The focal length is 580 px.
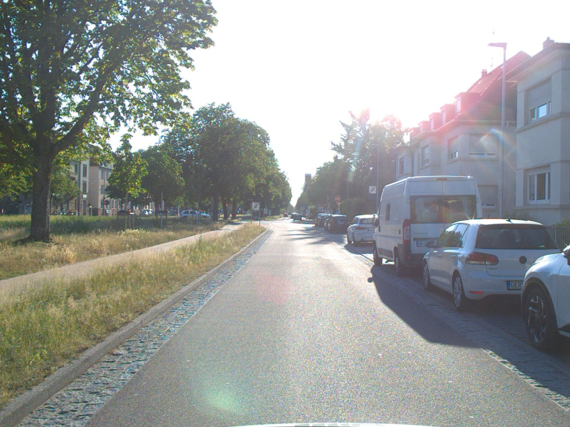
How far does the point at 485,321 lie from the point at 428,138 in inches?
1343

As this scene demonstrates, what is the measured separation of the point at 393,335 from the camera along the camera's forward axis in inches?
278

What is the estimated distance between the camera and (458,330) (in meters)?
7.41

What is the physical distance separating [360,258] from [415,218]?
21.8 ft

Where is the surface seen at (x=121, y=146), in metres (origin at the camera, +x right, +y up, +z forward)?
(-7.71, 3.02, 27.53)

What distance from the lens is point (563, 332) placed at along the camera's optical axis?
6.35 meters

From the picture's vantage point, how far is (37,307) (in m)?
7.13

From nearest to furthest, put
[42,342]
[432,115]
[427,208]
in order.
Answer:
[42,342] → [427,208] → [432,115]

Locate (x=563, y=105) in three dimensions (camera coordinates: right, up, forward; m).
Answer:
(9.73, 3.61, 19.69)

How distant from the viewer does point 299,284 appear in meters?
12.0

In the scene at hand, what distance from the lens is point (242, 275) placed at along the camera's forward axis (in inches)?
557

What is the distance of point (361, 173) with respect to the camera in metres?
79.0

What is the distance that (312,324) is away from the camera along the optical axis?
764cm

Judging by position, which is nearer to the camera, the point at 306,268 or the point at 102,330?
the point at 102,330

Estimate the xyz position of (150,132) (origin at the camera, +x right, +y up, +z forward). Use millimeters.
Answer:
(-4694, 2725, 20389)

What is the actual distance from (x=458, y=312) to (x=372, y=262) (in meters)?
9.78

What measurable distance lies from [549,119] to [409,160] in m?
28.9

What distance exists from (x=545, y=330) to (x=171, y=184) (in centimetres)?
3114

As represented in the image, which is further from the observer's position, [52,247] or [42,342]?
[52,247]

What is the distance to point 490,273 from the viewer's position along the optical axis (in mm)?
8812

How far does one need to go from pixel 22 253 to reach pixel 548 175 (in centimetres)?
1779

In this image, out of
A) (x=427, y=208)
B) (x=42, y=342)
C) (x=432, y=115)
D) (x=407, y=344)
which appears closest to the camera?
(x=42, y=342)
